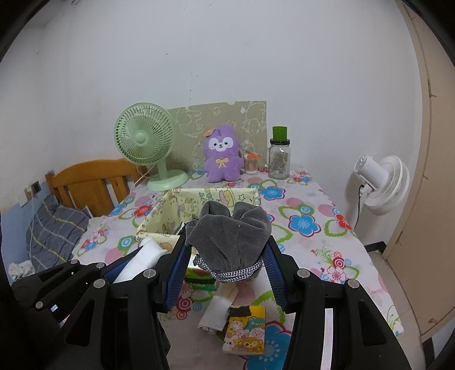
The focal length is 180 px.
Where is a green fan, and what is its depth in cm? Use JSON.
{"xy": [144, 131], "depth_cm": 46.8}
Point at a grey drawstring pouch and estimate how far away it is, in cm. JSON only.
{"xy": [229, 244], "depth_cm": 9.8}
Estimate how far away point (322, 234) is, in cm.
34.3
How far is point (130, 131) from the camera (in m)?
0.470
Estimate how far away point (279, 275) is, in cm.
7.6
